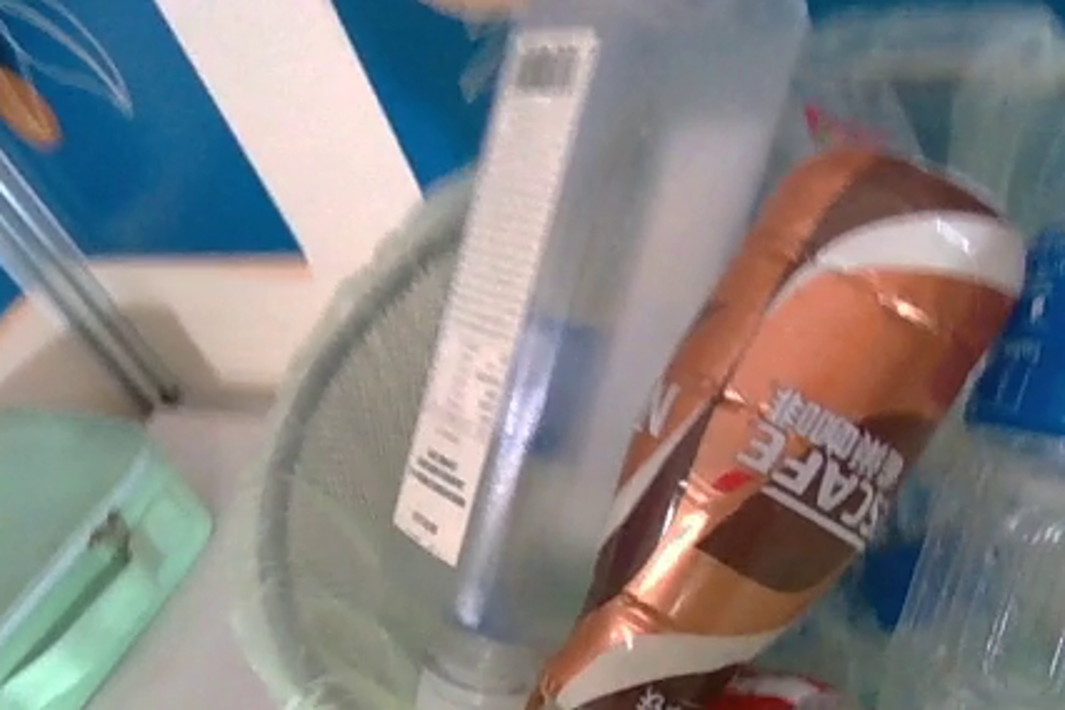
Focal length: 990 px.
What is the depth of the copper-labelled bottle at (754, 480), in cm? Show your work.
Real size ≈ 5.2 cm
Endpoints: (651, 421), (865, 544)
Size in the image = √((865 - 651)² + (544 - 421)²) = 247 px
Depth = focal length × real size / size in the image = 990 × 5.2 / 247 = 20.8 cm
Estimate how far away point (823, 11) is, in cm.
39.8
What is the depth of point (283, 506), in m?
0.264
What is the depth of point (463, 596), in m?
0.237
